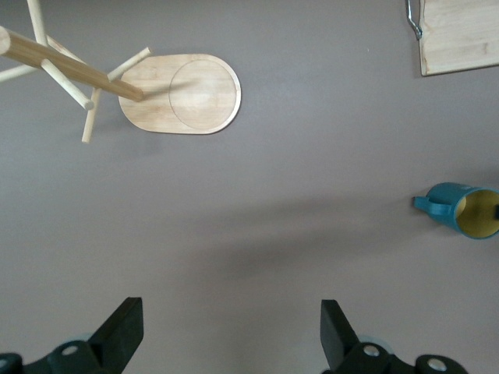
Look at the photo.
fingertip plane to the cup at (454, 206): 11.8 inches
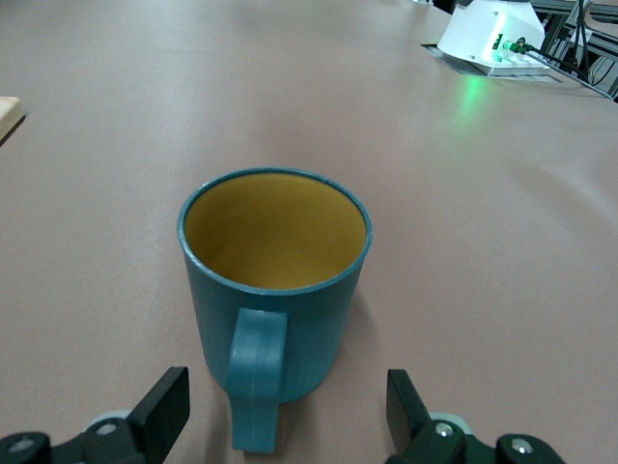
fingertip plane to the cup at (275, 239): 2.1 inches
